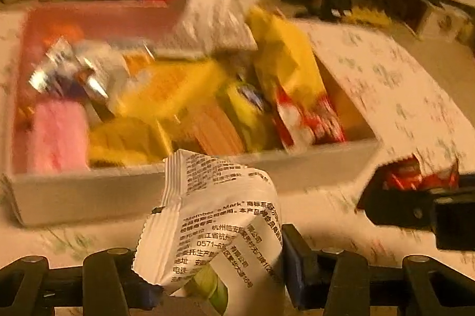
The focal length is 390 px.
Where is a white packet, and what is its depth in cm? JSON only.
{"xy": [211, 240], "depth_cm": 11.4}
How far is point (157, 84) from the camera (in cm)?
26.1
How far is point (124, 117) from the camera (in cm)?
24.6
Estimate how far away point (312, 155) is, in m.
0.253
